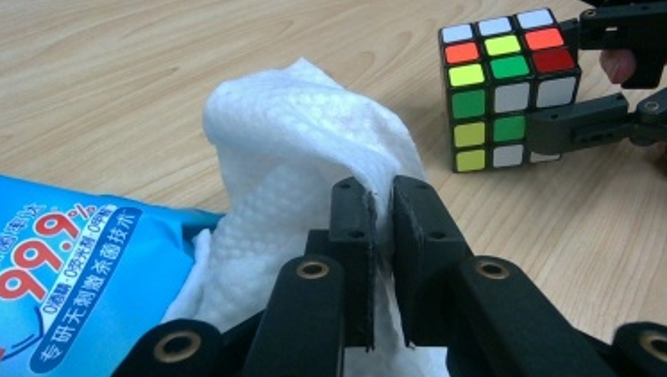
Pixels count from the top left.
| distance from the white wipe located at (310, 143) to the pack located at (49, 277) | 7.0 cm |
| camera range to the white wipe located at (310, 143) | 11.3 cm |
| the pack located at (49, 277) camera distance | 8.5 cm |
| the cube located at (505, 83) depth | 17.1 cm |
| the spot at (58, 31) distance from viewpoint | 24.7 cm |
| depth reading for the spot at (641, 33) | 19.6 cm |
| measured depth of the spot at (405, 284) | 8.3 cm |
